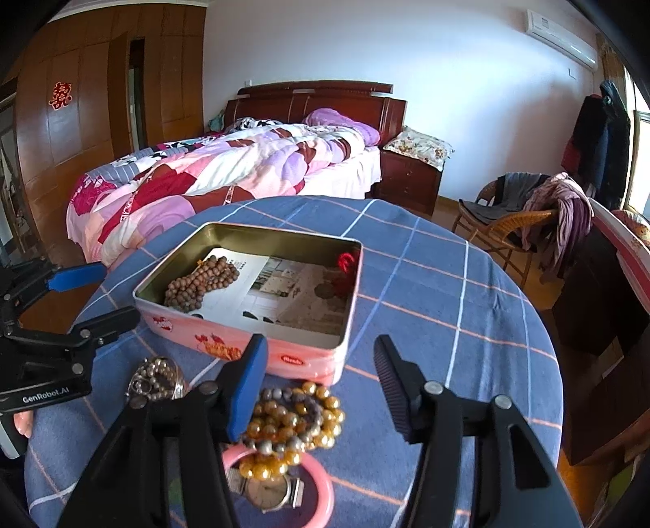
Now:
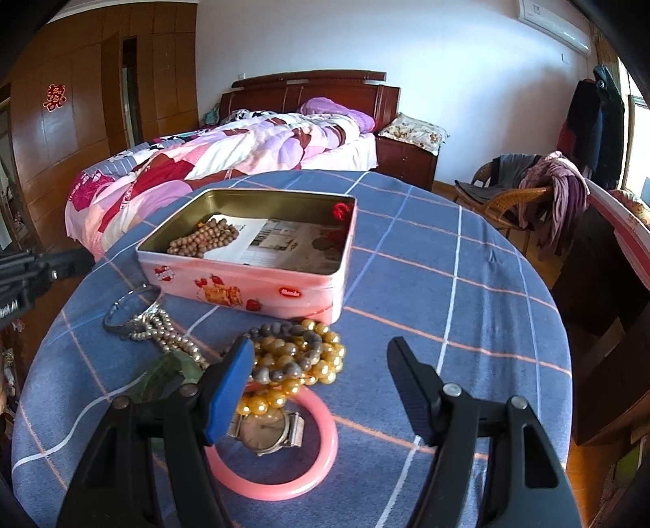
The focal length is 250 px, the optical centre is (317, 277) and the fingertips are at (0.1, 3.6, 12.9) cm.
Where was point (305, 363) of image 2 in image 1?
[306, 436]
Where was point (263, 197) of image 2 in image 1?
[265, 233]
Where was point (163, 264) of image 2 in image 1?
[162, 315]
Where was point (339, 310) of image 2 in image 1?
[341, 372]
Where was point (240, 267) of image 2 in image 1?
[241, 330]
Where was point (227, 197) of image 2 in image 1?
[227, 230]
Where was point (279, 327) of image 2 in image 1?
[280, 393]
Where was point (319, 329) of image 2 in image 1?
[320, 393]
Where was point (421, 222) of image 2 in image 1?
[427, 263]
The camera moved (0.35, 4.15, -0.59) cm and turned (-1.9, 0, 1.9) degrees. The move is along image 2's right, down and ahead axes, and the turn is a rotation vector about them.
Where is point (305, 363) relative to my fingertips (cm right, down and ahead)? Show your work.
In image 1: (306, 436)
Lens distortion: too large to triangulate
Depth by eye ≈ 13.1 cm
Right of the camera ≈ -0.6 cm
Down from the camera ≈ 4.7 cm
From the fingertips = (right, down, depth) − fingertips = (-0.6, 4.7, 13.1) − (0.1, 3.6, 12.9) = (-0.7, 1.1, 0.2) cm
Would the fingertips close on that exact spot? maybe
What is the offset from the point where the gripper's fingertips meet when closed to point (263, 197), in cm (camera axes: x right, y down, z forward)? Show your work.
In image 1: (265, 233)
Lens distortion: too large to triangulate
Depth by eye ≈ 29.2 cm
Right of the camera ≈ -6.6 cm
Down from the camera ≈ -9.9 cm
From the fingertips = (right, down, depth) − fingertips = (-6.6, -9.9, 29.2) − (0.1, 3.6, 12.9) = (-6.7, -13.5, 16.3) cm
Would the fingertips close on that exact spot? no
